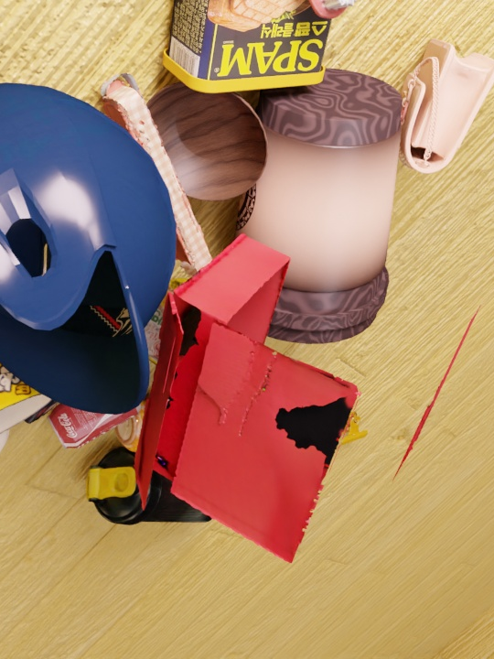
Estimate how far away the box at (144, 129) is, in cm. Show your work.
Opposite edges: (109, 79), (205, 266)
Real size ≈ 18.3 cm
Size in pixels = √((205 - 109)² + (266 - 79)²) = 210 px
Focal length ≈ 840 px
Depth = focal length · real size / size in pixels = 840 · 18.3 / 210 = 73.2 cm
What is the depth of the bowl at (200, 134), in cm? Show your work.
Opposite edges: (159, 136), (265, 137)
Real size ≈ 9.5 cm
Size in pixels = √((265 - 159)² + (137 - 136)²) = 106 px
Depth = focal length · real size / size in pixels = 840 · 9.5 / 106 = 75.3 cm
